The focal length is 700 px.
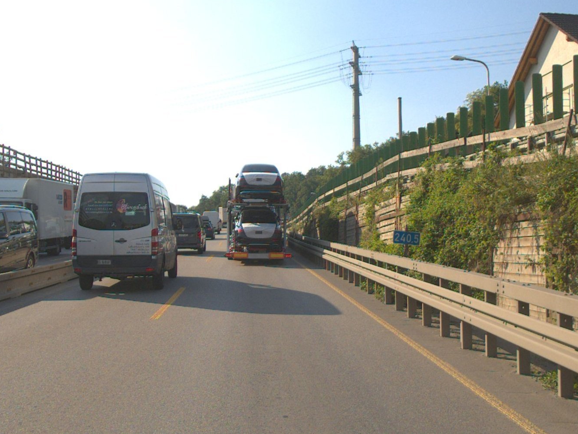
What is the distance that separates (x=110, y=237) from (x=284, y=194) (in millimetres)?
16150

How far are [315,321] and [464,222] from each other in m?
4.10

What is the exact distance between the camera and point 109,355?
805 centimetres

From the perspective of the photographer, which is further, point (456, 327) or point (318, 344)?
point (456, 327)

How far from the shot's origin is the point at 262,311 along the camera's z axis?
1232cm

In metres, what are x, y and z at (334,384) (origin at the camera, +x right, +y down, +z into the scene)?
(0.43, 1.52, 6.69)

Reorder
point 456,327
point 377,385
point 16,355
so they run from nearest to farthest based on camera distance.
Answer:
1. point 377,385
2. point 16,355
3. point 456,327

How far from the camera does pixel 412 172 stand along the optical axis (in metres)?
18.1

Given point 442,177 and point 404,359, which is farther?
point 442,177

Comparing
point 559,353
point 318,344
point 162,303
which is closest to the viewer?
point 559,353

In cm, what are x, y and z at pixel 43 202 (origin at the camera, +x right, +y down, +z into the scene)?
(-1074, -61, 3035)

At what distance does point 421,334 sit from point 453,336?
45 cm

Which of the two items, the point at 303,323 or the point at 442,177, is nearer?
the point at 303,323

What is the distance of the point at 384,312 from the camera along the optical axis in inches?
488

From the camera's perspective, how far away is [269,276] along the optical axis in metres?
20.5

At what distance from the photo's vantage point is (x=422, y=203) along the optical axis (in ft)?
52.4

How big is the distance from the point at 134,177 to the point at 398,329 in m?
7.22

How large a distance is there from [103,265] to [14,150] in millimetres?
34057

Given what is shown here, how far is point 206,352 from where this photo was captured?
836 centimetres

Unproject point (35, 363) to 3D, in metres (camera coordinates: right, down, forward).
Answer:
(-2.74, 1.51, 7.49)

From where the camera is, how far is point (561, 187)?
9.45 metres

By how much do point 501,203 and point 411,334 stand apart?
267 cm

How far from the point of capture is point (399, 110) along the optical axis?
53452mm
